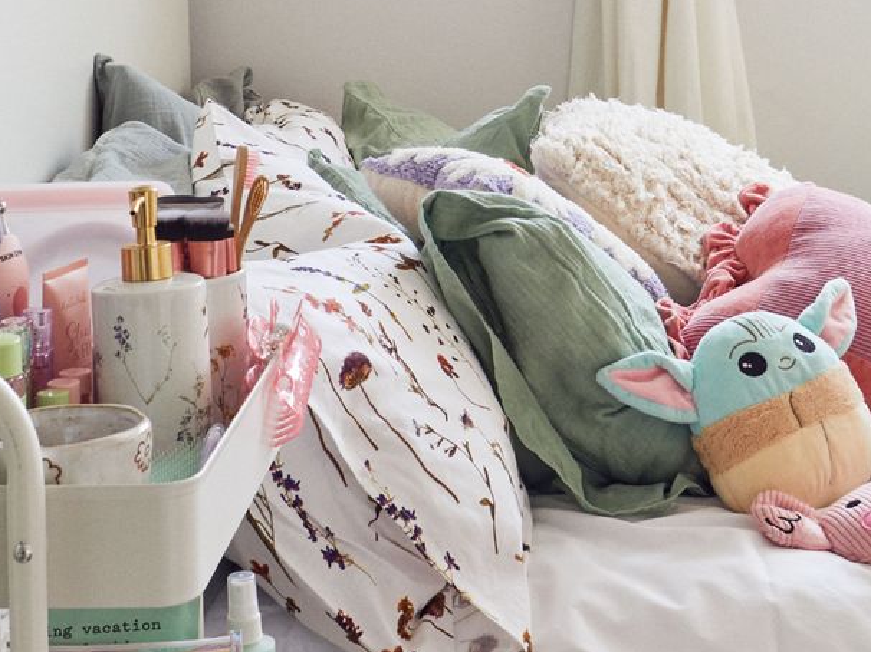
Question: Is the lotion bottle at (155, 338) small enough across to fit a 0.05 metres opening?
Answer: no

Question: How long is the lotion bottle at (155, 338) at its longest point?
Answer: 0.20 metres

